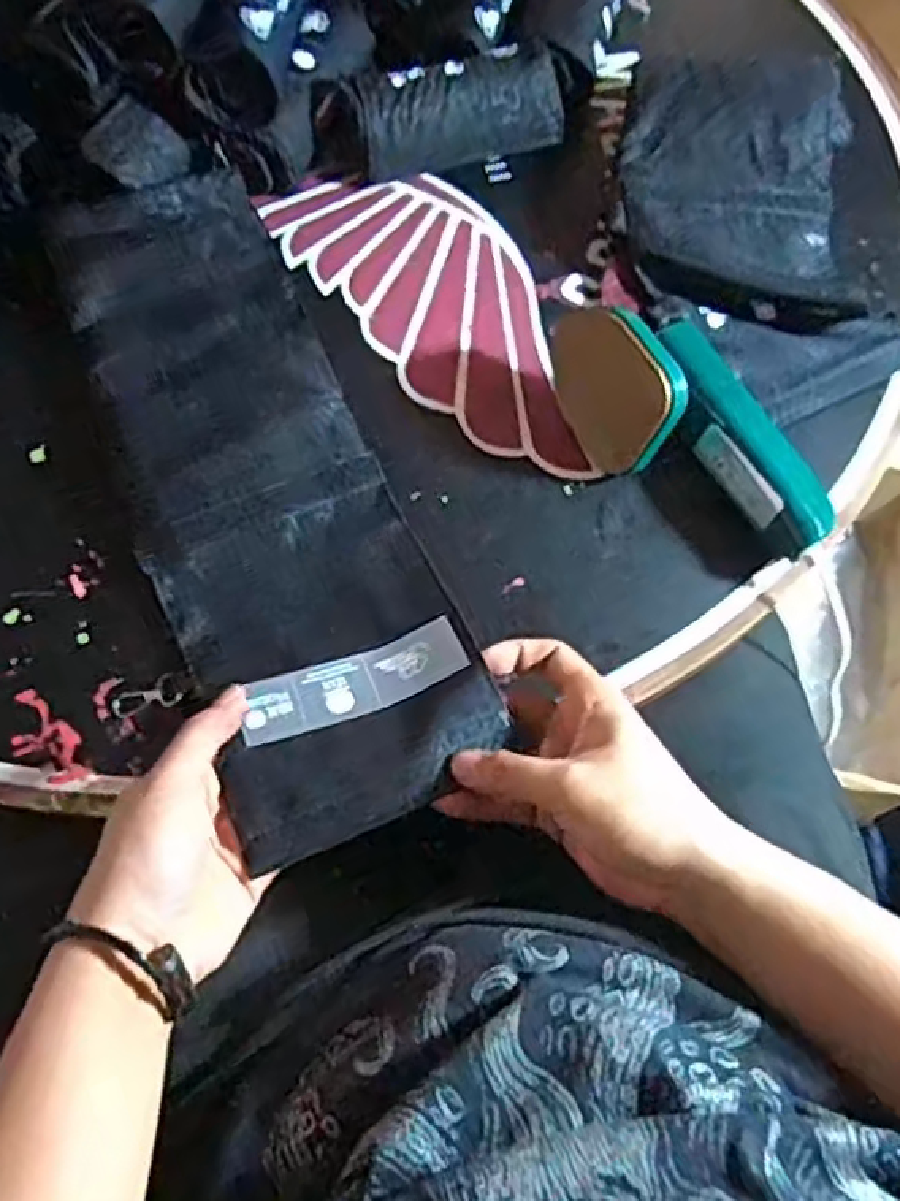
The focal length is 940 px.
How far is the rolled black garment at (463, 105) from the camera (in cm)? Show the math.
Edges: (315, 139), (582, 91)
Real size ≈ 19.1 cm
Size in pixels = sqrt((582 - 315)^2 + (139 - 91)^2) = 271 px
Depth = focal length * real size / size in pixels = 940 * 19.1 / 271 = 66.3 cm
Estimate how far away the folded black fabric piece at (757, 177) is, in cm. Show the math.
Edges: (772, 57), (774, 326)
Real size ≈ 18.4 cm
Size in pixels = sqrt((774 - 772)^2 + (326 - 57)^2) = 269 px
Depth = focal length * real size / size in pixels = 940 * 18.4 / 269 = 64.3 cm
